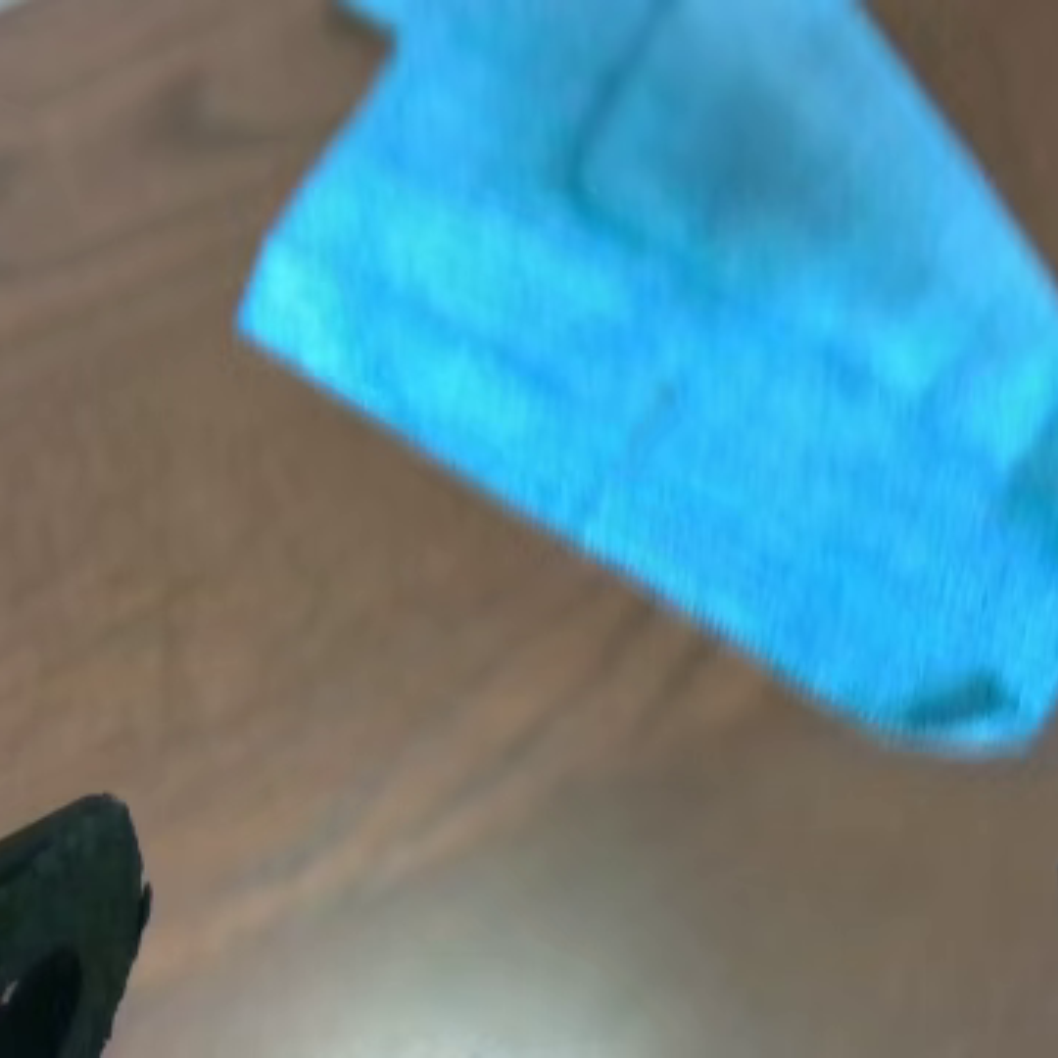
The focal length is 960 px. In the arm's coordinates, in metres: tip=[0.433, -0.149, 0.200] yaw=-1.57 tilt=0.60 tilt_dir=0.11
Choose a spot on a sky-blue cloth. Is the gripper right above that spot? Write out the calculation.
Sky-blue cloth: pixel (650, 265)
Where the gripper would land: (636, 749)
Gap right in the picture ~ 0.004 m
Gap up in the picture ~ 0.155 m
Picture right, in the arm's axes = (cos(yaw), sin(yaw)) = (cos(-1.57), sin(-1.57)) = (0.001, -1.000)
Picture up, in the arm's axes = (-sin(yaw), cos(yaw)) = (1.000, 0.001)
Move = gap right * picture right + gap up * picture up = 0.004 * (0.001, -1.000) + 0.155 * (1.000, 0.001) = (0.155, -0.004) m
Goal = tip + move = (0.433, -0.149) + (0.155, -0.004) = (0.588, -0.153) m
Length of the move = sqrt(0.155**2 + (-0.004)**2) = 0.155 m
Lined up (within 0.02 m)? 0.155 >= 0.02, so no
